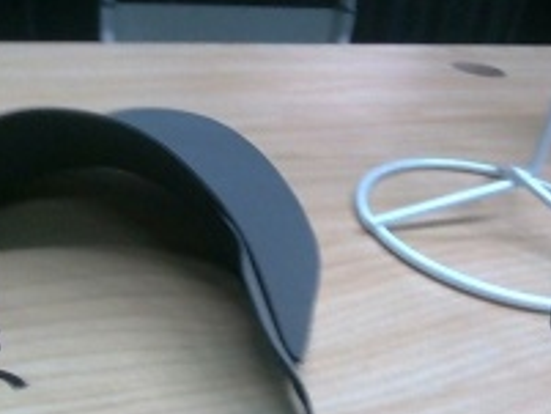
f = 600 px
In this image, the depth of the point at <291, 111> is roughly 420 mm.
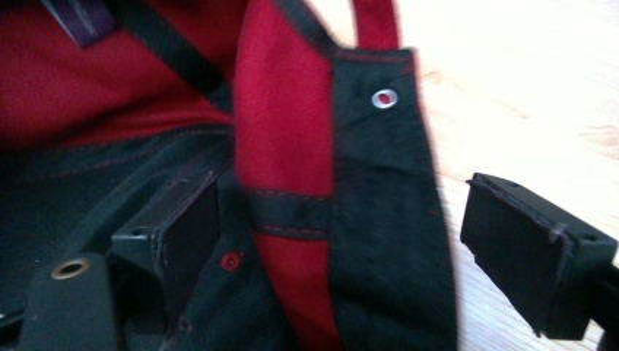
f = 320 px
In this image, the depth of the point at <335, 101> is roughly 118 mm.
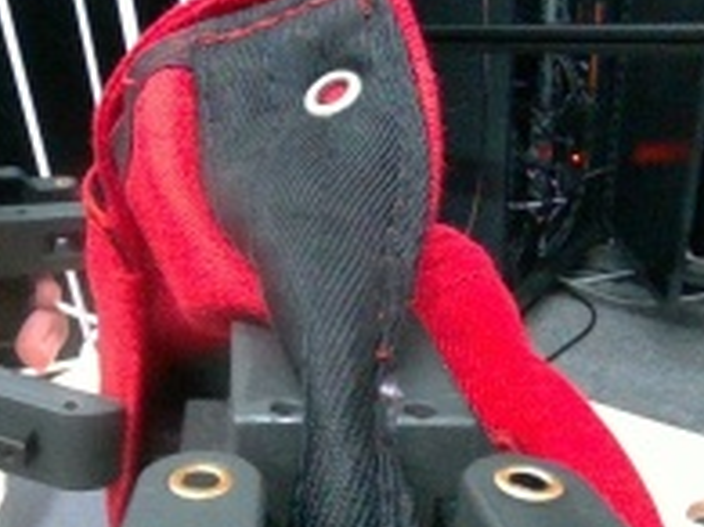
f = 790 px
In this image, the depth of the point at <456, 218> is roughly 1887 mm.
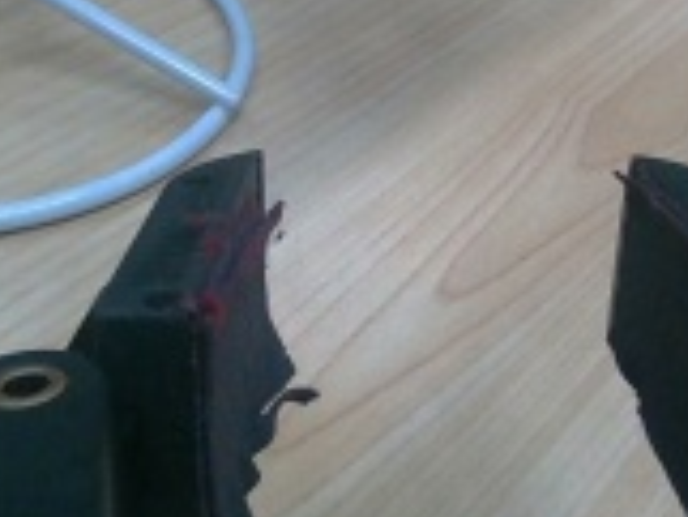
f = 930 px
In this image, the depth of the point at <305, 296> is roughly 184 mm.
